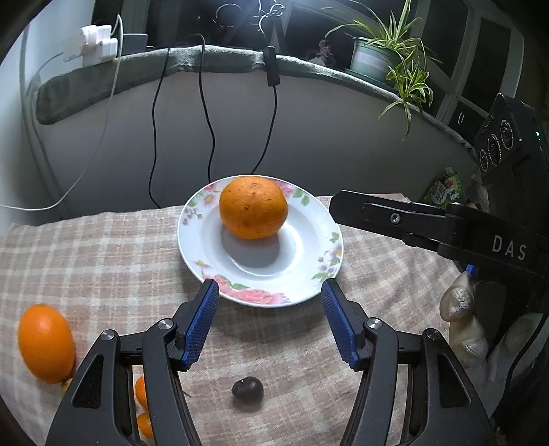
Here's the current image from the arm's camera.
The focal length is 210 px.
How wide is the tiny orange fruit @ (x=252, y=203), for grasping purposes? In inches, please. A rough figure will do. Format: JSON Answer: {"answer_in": 3}
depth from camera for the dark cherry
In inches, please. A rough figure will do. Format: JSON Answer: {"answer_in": 5}
